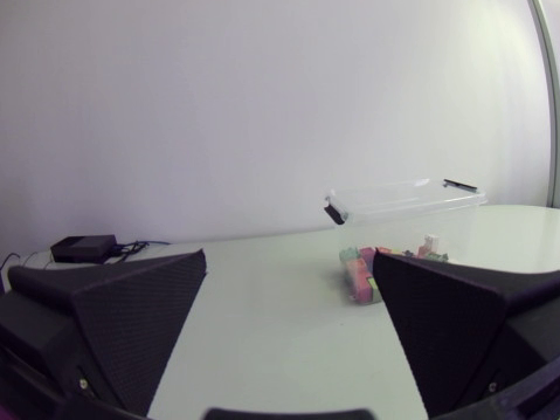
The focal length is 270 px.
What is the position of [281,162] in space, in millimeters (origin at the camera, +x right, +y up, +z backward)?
(3, 141, -774)

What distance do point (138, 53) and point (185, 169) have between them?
0.42 meters

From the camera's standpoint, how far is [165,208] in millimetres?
792

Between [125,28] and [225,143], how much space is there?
55.6cm

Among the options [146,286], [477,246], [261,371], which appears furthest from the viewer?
[477,246]

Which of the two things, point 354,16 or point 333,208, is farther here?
point 354,16

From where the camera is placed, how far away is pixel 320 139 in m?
0.76

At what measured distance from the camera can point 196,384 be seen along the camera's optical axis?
0.29 m

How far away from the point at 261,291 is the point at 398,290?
1.519 feet

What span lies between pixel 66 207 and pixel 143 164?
1.342ft

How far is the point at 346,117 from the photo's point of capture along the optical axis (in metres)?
0.75

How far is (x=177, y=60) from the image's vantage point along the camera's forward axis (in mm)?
672

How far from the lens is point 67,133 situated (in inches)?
27.59

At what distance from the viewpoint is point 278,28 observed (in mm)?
662

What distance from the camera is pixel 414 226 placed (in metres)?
0.38

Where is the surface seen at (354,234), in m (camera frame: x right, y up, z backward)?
(0.110, -0.037, -0.380)

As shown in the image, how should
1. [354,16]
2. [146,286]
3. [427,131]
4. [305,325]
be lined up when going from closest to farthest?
[146,286], [305,325], [354,16], [427,131]

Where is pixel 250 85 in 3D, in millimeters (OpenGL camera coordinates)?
(-88, 359, -709)

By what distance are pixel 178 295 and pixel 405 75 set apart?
0.90 meters

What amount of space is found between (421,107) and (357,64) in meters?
0.26

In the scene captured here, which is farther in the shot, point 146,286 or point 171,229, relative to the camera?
point 171,229

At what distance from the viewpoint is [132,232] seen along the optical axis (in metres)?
0.81

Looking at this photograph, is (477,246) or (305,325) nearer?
(305,325)
